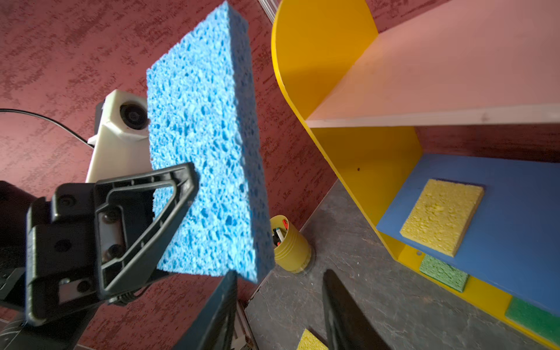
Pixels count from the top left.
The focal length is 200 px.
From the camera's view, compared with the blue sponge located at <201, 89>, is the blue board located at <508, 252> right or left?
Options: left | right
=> right
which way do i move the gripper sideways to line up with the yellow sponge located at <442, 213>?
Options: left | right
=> right
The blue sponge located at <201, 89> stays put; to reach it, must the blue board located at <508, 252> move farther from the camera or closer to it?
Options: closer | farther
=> closer
